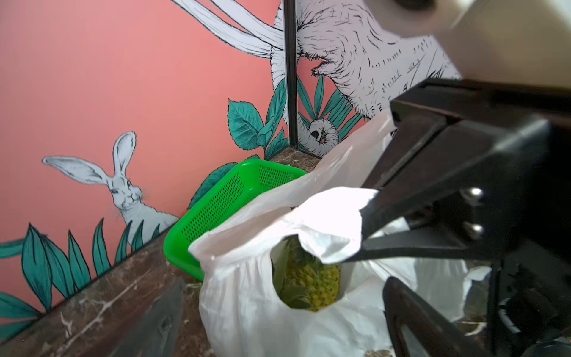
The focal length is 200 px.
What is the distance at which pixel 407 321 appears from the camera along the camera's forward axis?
0.077 m

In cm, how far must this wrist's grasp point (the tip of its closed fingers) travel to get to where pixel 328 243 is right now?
3.0

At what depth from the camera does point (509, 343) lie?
350mm

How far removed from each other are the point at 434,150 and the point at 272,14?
2.521 feet

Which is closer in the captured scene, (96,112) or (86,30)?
(86,30)

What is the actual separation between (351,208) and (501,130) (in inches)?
2.37

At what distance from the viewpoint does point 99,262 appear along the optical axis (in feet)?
1.721

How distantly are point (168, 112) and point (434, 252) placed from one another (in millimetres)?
610

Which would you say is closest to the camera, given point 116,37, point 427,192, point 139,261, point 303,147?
point 427,192

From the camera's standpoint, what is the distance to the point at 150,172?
553 millimetres

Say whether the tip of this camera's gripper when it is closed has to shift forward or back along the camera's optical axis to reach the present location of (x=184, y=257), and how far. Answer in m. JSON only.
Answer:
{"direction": "forward", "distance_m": 0.378}

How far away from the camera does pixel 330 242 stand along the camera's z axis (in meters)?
0.098

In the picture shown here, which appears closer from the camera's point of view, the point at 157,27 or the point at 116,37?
the point at 116,37

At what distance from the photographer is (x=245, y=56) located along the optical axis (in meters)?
0.653

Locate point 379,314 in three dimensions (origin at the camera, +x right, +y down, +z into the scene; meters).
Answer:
(0.074, 0.098, 0.149)

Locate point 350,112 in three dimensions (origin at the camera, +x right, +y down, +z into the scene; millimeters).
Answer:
(257, -209, 734)

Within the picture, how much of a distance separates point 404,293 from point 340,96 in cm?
74.3

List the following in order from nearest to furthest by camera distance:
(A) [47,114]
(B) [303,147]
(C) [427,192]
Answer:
(C) [427,192] → (A) [47,114] → (B) [303,147]

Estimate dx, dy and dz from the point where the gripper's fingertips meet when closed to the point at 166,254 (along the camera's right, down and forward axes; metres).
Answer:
(-0.246, 0.113, 0.335)

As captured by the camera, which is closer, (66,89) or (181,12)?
(66,89)

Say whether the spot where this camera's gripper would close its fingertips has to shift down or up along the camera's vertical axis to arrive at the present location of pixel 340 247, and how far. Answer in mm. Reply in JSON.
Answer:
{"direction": "up", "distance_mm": 17}

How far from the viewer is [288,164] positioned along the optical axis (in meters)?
0.822

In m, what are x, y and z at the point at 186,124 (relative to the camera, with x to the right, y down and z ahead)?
(-0.276, -0.134, 0.586)

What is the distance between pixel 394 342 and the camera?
86 millimetres

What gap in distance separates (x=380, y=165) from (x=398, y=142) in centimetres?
1.4

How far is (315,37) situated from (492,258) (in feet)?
2.523

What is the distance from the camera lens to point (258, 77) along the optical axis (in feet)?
2.363
